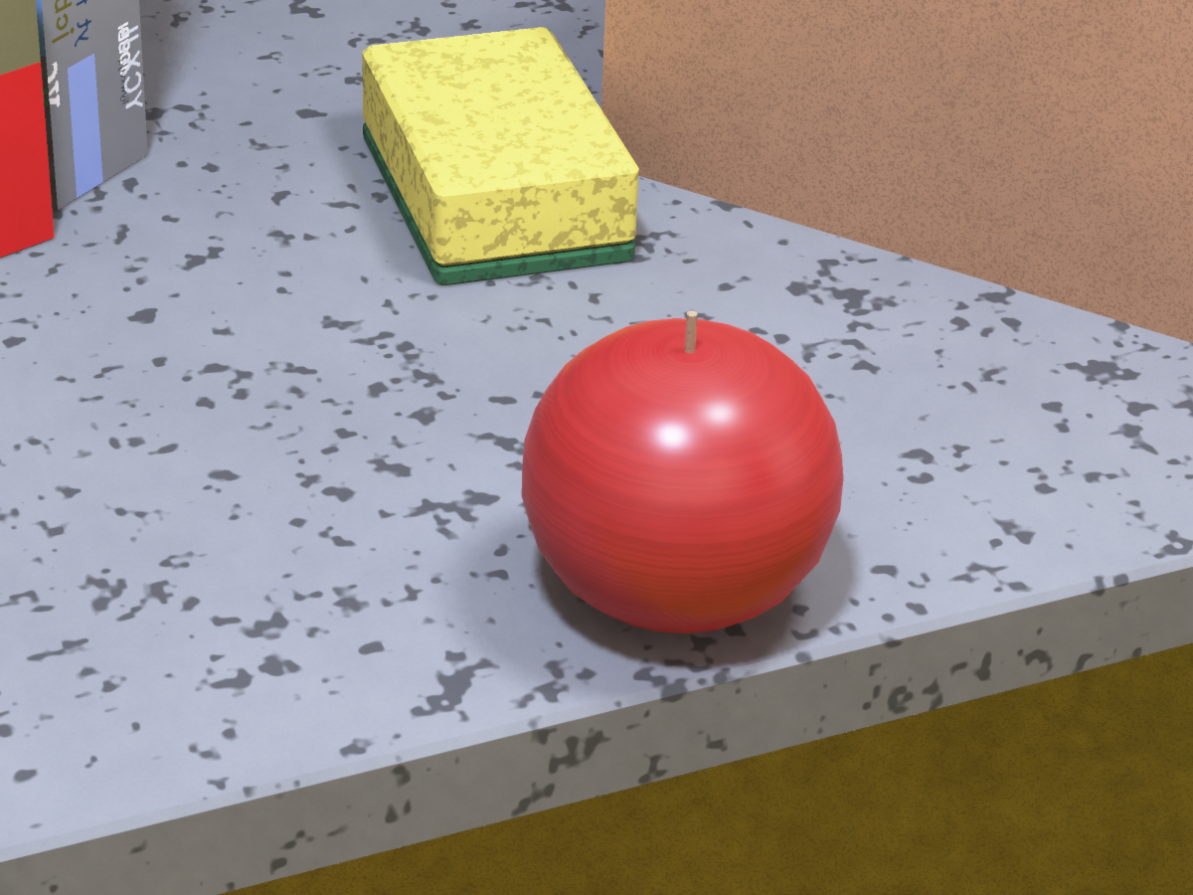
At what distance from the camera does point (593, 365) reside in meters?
0.710

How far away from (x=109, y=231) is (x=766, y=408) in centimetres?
26.5

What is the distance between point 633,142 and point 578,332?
0.094m

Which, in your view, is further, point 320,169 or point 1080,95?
point 320,169

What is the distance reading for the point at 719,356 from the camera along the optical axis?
27.78 inches

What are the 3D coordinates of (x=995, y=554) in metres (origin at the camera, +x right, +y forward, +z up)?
(0.102, 0.766, -0.027)

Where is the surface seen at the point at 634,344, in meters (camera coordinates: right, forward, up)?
(0.009, 0.711, 0.024)

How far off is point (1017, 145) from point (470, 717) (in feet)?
0.835

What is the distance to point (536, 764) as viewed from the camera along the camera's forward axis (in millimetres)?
712

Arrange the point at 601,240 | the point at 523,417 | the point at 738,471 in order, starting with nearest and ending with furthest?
the point at 738,471
the point at 523,417
the point at 601,240

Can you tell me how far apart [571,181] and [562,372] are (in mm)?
147

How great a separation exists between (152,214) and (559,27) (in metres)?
0.177

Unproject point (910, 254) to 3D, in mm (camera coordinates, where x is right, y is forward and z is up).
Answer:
(92, 885, 57)

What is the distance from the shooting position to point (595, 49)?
0.989 m

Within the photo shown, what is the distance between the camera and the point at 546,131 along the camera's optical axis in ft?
2.870

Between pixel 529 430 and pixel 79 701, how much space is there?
12.5 centimetres

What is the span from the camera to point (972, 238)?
0.871m

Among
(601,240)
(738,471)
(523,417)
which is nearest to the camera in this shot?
(738,471)

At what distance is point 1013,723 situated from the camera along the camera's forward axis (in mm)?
1838

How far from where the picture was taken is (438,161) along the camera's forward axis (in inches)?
33.78

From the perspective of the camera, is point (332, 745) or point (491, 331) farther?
point (491, 331)

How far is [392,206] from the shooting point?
2.952ft
